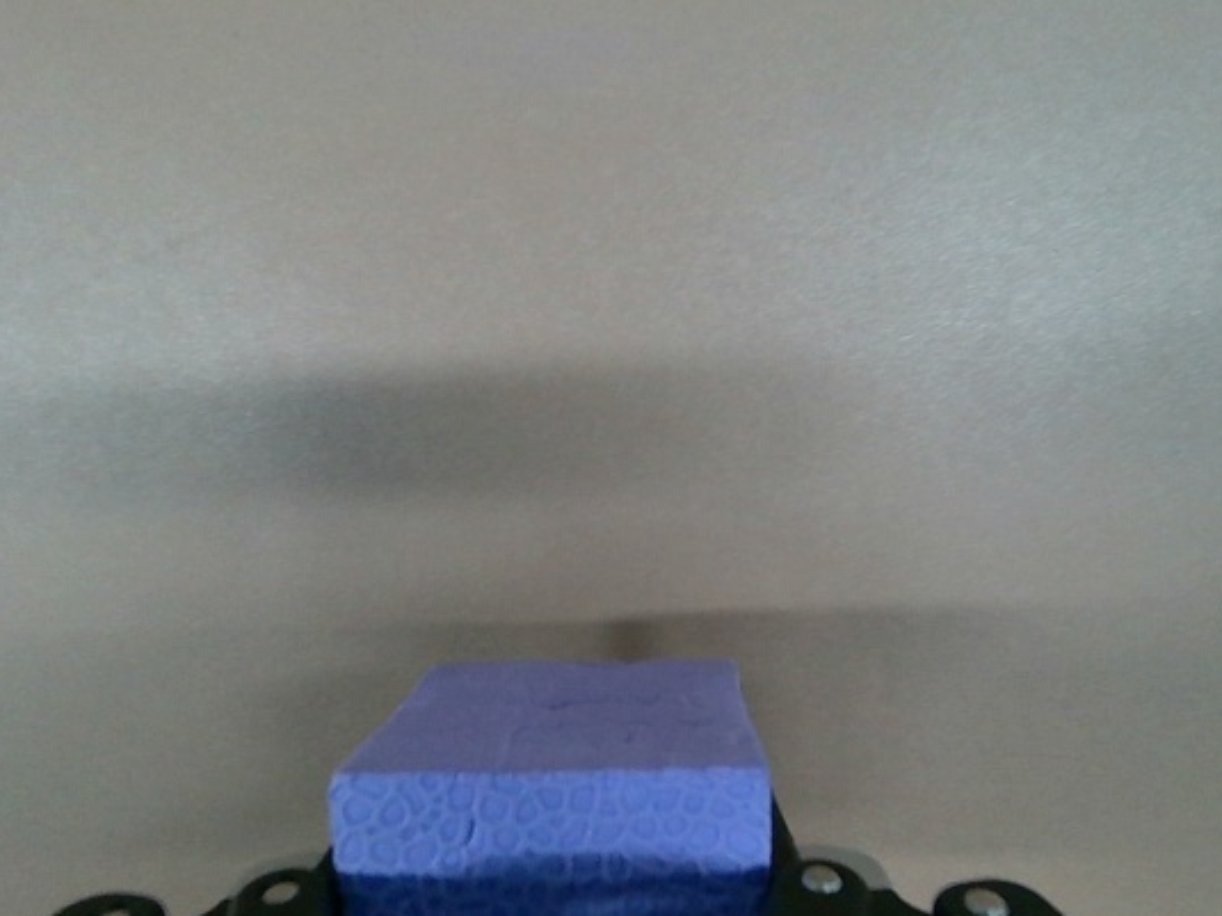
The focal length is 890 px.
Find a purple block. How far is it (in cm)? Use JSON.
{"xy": [553, 825], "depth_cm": 11.9}
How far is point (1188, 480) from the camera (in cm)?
19.3
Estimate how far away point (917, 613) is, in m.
0.20
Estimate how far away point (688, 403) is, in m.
0.20
